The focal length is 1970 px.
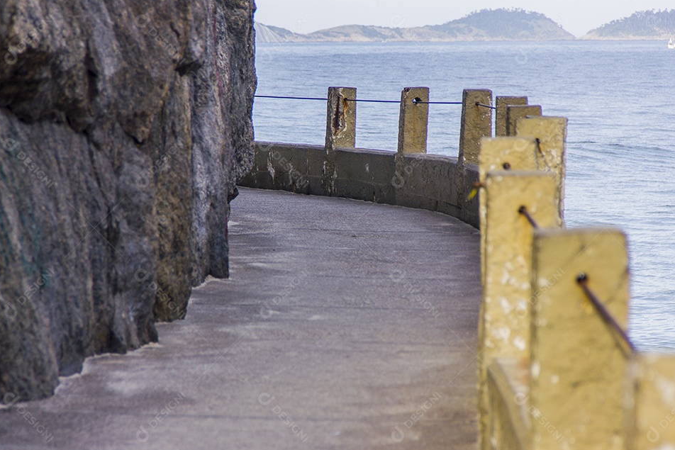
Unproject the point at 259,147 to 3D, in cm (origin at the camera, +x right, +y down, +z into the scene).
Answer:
(-117, -116, 2943)

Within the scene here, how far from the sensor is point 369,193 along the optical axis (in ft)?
89.2

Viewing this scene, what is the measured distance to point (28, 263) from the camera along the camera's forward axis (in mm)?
10330

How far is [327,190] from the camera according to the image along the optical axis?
28158mm

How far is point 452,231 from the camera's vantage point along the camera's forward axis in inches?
870

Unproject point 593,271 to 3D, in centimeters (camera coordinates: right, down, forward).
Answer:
(71, 13, 548)

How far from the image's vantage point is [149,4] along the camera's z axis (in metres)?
13.0

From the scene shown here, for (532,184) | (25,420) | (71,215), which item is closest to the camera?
(532,184)

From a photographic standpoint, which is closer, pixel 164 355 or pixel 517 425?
pixel 517 425

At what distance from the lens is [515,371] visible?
7507mm

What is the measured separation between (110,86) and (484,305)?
4.55m

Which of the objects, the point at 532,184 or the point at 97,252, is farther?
the point at 97,252

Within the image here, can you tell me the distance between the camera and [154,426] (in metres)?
9.79

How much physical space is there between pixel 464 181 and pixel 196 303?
28.0 feet

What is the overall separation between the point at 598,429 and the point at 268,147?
2340 cm

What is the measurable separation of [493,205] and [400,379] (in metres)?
3.57

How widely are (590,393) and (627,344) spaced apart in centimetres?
71

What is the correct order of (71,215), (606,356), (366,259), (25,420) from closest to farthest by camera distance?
(606,356)
(25,420)
(71,215)
(366,259)

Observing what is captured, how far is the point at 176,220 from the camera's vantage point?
14351mm

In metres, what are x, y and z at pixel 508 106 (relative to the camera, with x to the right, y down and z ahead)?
(1.73, -1.20, 19.99)

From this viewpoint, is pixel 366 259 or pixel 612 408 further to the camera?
pixel 366 259

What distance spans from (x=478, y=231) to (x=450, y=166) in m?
2.51

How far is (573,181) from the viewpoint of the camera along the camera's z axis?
6758cm
